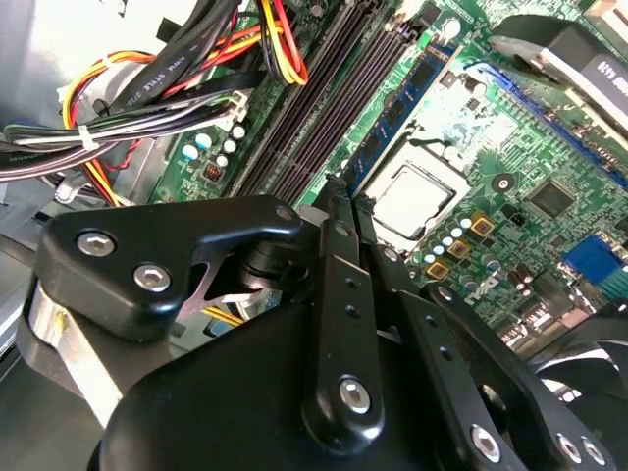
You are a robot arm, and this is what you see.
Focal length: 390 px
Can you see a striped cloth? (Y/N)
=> N.
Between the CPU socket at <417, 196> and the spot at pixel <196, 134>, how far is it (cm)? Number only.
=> 11.8
